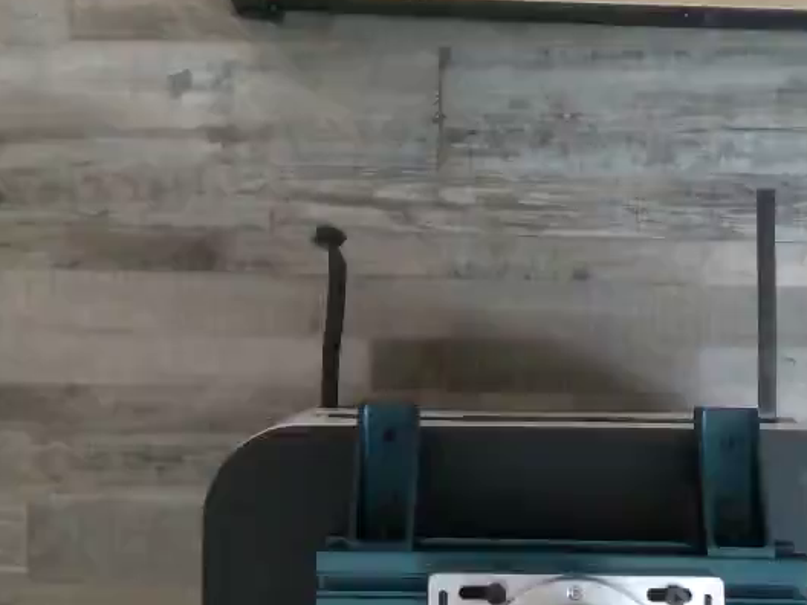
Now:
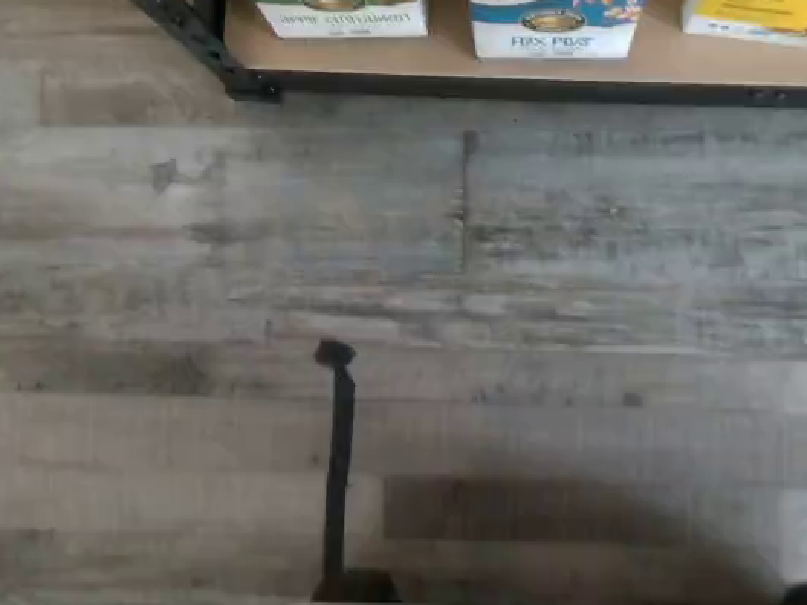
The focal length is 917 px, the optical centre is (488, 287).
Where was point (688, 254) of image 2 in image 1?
[629, 153]
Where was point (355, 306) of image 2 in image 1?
[346, 196]
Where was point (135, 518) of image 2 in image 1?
[161, 375]
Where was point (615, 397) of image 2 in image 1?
[566, 273]
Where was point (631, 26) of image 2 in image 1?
out of view
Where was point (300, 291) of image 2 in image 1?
[299, 183]
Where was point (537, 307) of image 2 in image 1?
[501, 198]
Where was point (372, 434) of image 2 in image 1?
[362, 305]
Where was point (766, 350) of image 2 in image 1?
[692, 233]
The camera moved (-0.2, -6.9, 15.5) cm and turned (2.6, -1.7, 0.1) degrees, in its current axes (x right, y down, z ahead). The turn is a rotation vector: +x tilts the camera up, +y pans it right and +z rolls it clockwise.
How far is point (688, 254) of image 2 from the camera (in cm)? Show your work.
Same point in image 1: (629, 153)
Lens distortion: small
Without the rotation = (629, 153) rotated by (-2.6, 1.7, -0.1) degrees = (656, 194)
Parallax in y = 194 - 254 = -60 px
Pixels from centre = 194 - 287 = -93 px
Depth = (focal length * move down - pixels from centre * move ahead) / parallax = (917 * (-6.9) - (-93) * 15.5) / (-60) = (-6327.3 - (-1441.5)) / (-60) = -4885.8 / (-60) = 81.4 cm
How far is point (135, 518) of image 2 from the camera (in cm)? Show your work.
Same point in image 1: (161, 375)
Lens distortion: small
Without the rotation = (161, 375) rotated by (-2.6, 1.7, -0.1) degrees = (190, 417)
Parallax in y = 417 - 518 = -101 px
Pixels from centre = 417 - 287 = 130 px
Depth = (focal length * move down - pixels from centre * move ahead) / parallax = (917 * (-6.9) - 130 * 15.5) / (-101) = (-6327.3 - 2015) / (-101) = -8342.3 / (-101) = 82.6 cm
